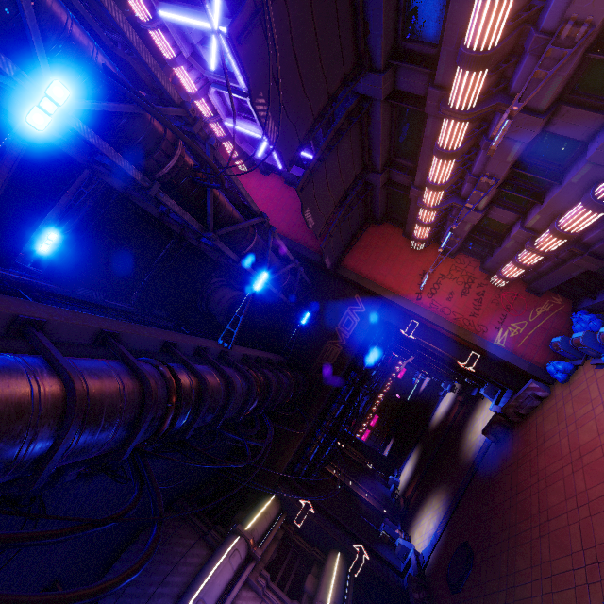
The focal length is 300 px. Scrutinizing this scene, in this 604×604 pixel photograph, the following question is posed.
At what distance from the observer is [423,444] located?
3111 cm

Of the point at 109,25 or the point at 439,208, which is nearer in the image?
the point at 109,25

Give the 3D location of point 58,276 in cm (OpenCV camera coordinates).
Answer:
(-926, -95, 1151)

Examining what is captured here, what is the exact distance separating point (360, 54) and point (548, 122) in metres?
5.78

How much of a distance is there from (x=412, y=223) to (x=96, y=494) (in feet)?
58.5

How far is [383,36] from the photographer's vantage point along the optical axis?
8.51 metres

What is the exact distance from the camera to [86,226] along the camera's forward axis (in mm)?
11414

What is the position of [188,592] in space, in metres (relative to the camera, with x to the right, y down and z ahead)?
(-4.34, 11.07, 11.52)

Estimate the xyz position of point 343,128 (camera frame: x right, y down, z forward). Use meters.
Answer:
(1.53, -6.33, 11.03)

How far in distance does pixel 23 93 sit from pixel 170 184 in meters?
3.18

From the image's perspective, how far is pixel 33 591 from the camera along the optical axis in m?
9.16

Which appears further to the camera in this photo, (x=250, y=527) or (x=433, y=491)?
(x=433, y=491)

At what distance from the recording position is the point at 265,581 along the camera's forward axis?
13289 millimetres

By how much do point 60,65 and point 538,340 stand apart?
66.2ft

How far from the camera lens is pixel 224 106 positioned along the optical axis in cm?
1653

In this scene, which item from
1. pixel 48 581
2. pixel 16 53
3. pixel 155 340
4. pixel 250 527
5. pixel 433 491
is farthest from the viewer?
pixel 433 491

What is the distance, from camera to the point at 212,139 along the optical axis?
7.90m

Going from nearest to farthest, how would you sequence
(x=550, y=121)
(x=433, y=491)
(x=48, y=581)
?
(x=550, y=121)
(x=48, y=581)
(x=433, y=491)

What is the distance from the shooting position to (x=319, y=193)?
1202 centimetres

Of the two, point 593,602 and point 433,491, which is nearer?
point 593,602

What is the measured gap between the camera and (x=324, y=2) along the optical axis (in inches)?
284

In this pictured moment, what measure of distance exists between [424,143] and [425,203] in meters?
2.89

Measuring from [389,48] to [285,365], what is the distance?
14.4 meters
